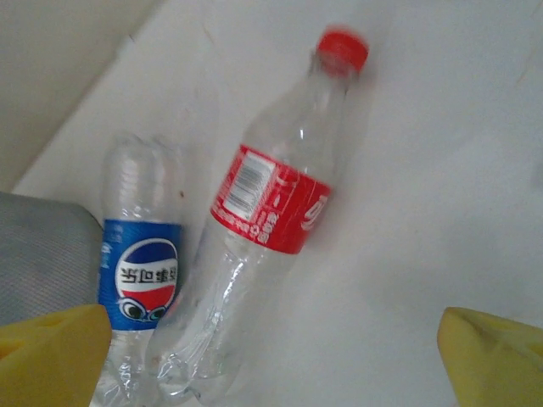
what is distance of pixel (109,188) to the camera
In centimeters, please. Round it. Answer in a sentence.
The camera sees pixel (109,188) at a depth of 24 cm.
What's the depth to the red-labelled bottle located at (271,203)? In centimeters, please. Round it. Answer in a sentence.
The red-labelled bottle located at (271,203) is at a depth of 18 cm.
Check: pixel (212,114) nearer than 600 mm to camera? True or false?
True.
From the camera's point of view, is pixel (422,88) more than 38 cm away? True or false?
False.
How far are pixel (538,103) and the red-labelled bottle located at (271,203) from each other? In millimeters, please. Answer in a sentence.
Measured in 3D, the distance from pixel (538,103) to the red-labelled bottle located at (271,203) is 144 mm.
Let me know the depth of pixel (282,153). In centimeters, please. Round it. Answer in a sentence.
Along the camera's viewing axis, pixel (282,153) is 17 cm out.
